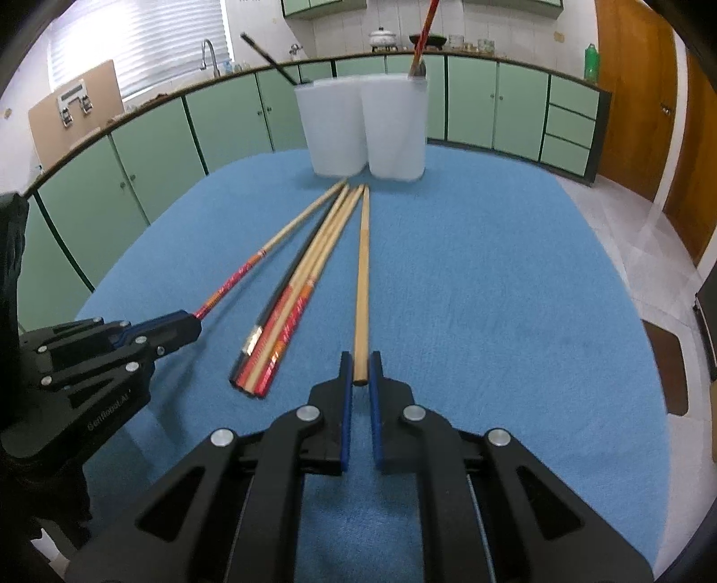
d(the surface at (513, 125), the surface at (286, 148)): 1.582 metres
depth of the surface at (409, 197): 0.268 metres
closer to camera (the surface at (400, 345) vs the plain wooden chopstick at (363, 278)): The surface at (400, 345)
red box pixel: No red box in this image
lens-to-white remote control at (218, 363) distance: Can't see any white remote control
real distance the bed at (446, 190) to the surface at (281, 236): Not found
